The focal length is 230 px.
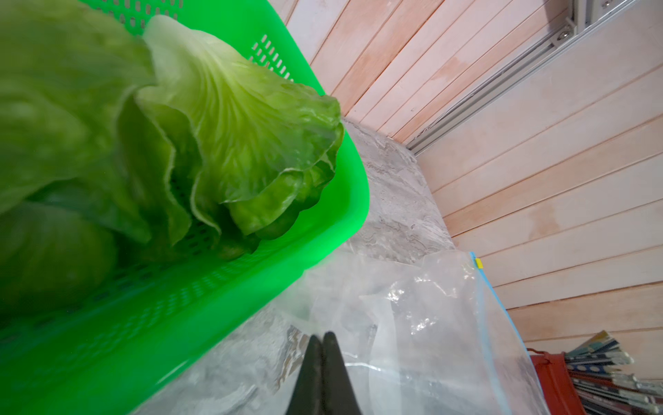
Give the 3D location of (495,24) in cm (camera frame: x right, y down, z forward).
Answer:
(30.5, -31.6, 41.8)

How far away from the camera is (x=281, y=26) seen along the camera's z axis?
0.22 metres

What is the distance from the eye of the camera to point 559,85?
0.48 meters

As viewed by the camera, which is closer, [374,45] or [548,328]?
[374,45]

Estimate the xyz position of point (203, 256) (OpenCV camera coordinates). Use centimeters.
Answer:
(-9.7, 3.2, 18.3)

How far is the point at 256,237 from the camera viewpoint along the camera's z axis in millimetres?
187

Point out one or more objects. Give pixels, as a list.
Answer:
- zip-top bag (430, 323)

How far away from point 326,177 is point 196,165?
0.320 feet

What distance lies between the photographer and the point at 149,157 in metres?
0.10

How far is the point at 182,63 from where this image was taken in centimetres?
15.1

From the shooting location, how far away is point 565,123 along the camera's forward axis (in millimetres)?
472

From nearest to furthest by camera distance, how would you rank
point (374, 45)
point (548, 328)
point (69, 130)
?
point (69, 130)
point (374, 45)
point (548, 328)

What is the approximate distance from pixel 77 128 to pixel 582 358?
54.0 centimetres

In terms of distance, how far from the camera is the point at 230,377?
16.7 centimetres

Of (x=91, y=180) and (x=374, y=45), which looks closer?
(x=91, y=180)

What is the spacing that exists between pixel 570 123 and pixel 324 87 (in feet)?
1.64

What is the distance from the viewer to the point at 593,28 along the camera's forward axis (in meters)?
0.44

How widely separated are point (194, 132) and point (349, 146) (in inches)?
4.95
